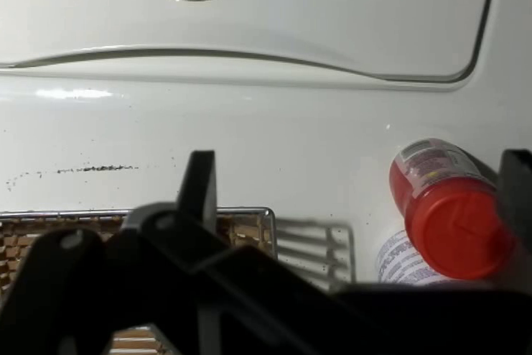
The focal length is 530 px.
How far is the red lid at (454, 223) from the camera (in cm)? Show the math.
Physical span ~ 7.1 cm
Endpoints: (436, 184), (480, 277)
Span in the image = sqrt((480 - 436)**2 + (277 - 184)**2) = 103 px
Distance from the camera = focal length * physical span / span in the image = 530 * 7.1 / 103 = 36.5 cm
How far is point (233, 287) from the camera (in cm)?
8.8
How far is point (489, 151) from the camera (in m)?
0.49
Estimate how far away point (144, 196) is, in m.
0.53
